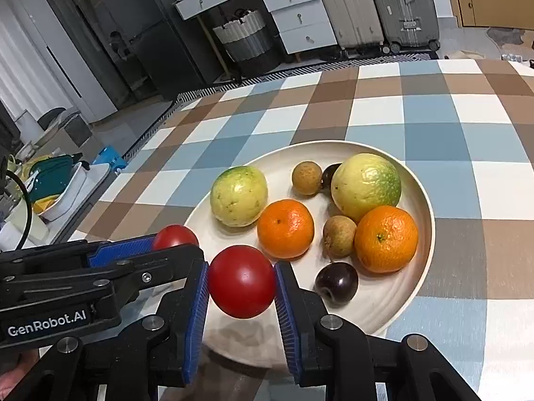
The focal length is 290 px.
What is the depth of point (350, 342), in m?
0.07
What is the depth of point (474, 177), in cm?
18.2
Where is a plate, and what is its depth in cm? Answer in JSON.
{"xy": [254, 340], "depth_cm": 17.0}
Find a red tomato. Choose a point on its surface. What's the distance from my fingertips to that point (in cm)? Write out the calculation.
Where the fingertips would meet: pixel (243, 278), depth ≈ 12.9 cm
Red tomato: pixel (240, 274), depth ≈ 11.0 cm
Ahead = object depth - fingertip depth = 11.0 - 12.9 = -1.9 cm
Right of the fingertips ≈ -0.1 cm
Down from the fingertips ≈ -0.7 cm
Total distance = sqrt(ahead^2 + right^2 + down^2) = sqrt((-1.9)^2 + (-0.1)^2 + (-0.7)^2) = 2.0 cm
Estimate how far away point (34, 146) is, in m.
1.18
